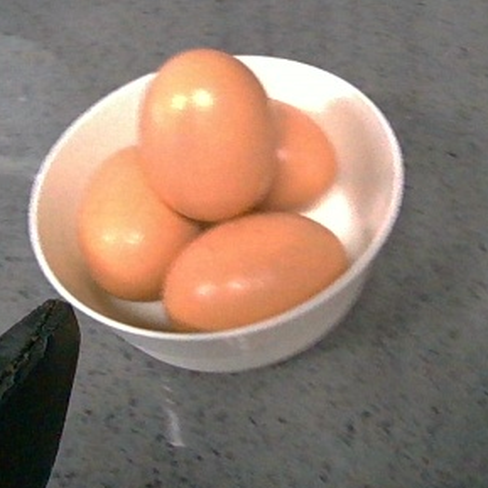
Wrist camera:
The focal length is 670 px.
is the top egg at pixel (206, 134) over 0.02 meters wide yes
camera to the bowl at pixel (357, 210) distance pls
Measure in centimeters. 23.5 centimeters
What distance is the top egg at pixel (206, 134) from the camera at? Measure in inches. 7.3 inches
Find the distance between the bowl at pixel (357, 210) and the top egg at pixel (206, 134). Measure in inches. 2.8 inches
